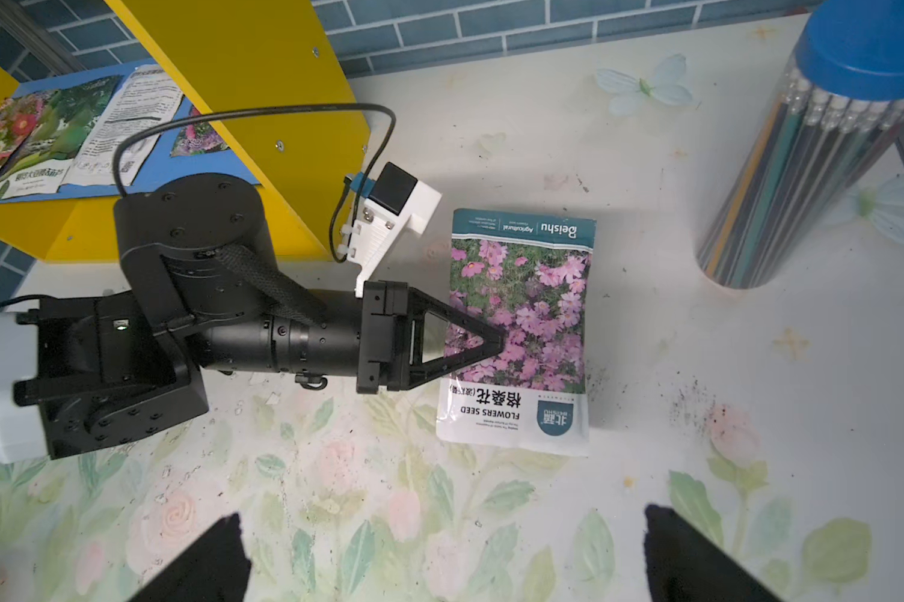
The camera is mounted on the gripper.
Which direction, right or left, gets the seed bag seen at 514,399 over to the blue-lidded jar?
right
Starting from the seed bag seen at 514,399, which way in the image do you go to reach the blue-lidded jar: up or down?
up
